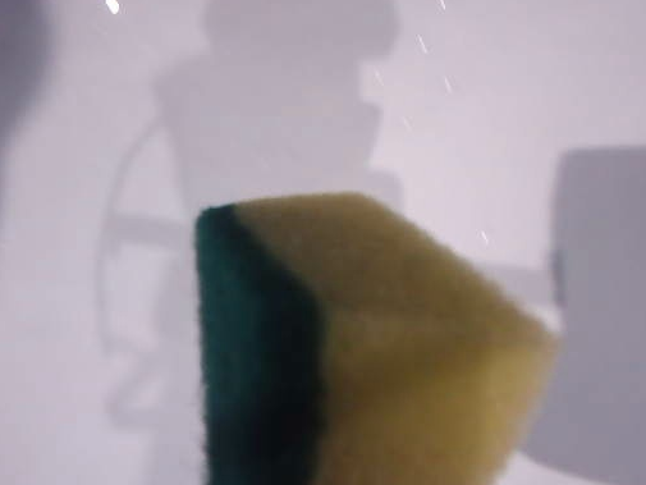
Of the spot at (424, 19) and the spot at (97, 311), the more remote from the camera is the spot at (97, 311).
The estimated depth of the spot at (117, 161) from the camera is 303 mm.
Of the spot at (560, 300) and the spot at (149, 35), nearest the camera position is the spot at (560, 300).
